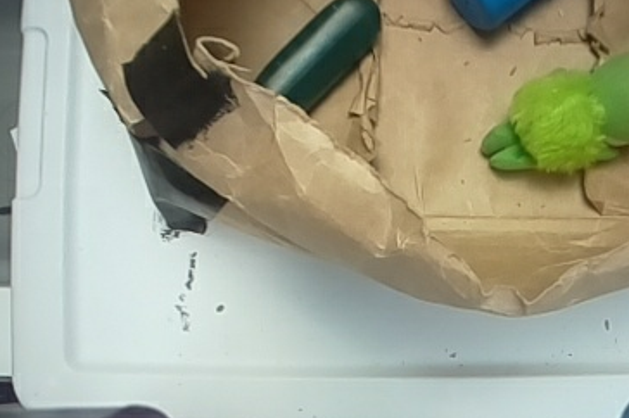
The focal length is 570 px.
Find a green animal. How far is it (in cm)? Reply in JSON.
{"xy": [571, 121], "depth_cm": 23.2}
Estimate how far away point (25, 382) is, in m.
0.260
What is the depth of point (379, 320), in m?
0.261
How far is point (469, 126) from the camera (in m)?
0.266
